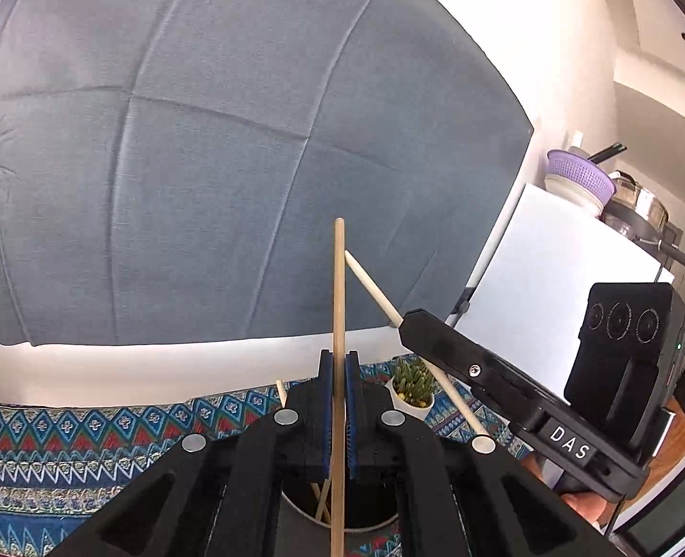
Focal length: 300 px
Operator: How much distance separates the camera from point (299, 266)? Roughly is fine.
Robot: 42 centimeters.
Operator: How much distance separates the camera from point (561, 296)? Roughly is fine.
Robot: 63 centimeters.
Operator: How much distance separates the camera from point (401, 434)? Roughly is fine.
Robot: 7 centimeters.
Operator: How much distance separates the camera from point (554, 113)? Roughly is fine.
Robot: 63 centimeters.
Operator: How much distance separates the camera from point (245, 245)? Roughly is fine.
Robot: 35 centimeters.
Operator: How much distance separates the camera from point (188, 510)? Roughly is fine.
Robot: 4 centimeters.
